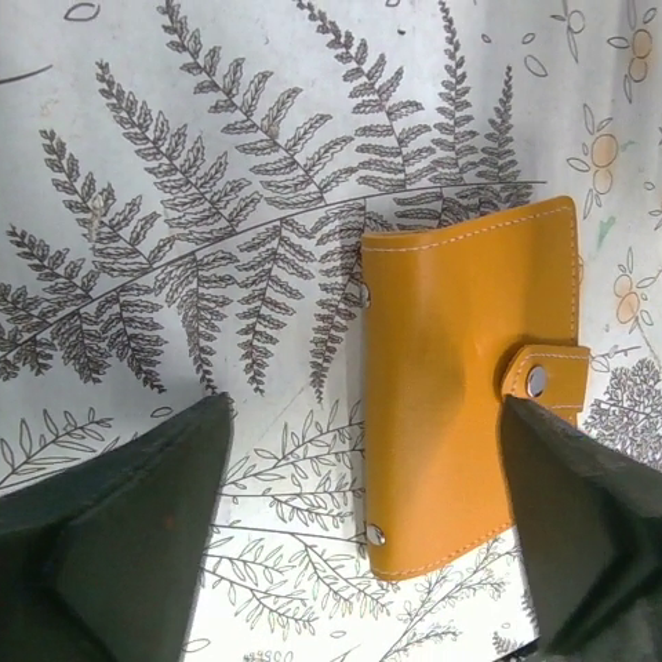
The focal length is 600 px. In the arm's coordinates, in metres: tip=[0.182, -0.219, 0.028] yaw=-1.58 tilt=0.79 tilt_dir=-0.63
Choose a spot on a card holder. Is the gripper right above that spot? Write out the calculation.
Card holder: at (473, 283)
Going straight down, the gripper lands at: (330, 387)
Error right in the picture ≈ 0.033 m
Error up in the picture ≈ 0.029 m
Picture right, in the arm's axes = (cos(yaw), sin(yaw)) = (cos(-1.58), sin(-1.58)) = (-0.009, -1.000)
Picture up, in the arm's axes = (-sin(yaw), cos(yaw)) = (1.000, -0.009)
Move = error right × picture right + error up × picture up = 0.033 × (-0.009, -1.000) + 0.029 × (1.000, -0.009) = (0.029, -0.033) m
Target = tip + move = (0.182, -0.219) + (0.029, -0.033) = (0.211, -0.252) m
Distance to move = √(0.029² + (-0.033)²) = 0.044 m
Lined up (within 0.02 m)? 0.044 ≥ 0.02, so no
